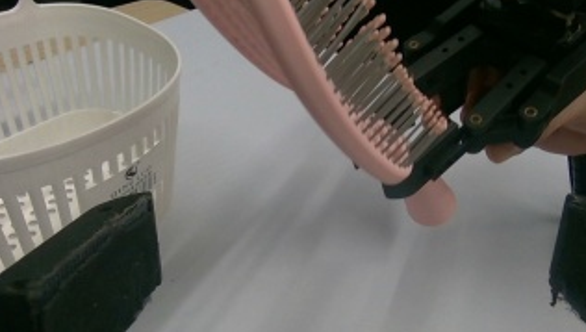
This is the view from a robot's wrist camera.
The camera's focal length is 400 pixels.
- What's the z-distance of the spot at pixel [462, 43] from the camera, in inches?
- around 8 in
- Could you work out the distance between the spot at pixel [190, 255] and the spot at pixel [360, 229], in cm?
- around 12 cm
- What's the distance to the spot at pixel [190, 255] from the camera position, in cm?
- around 25 cm
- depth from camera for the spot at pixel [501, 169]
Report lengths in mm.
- around 398 mm
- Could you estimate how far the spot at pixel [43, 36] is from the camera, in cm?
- around 25 cm
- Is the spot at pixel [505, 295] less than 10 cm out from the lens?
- no
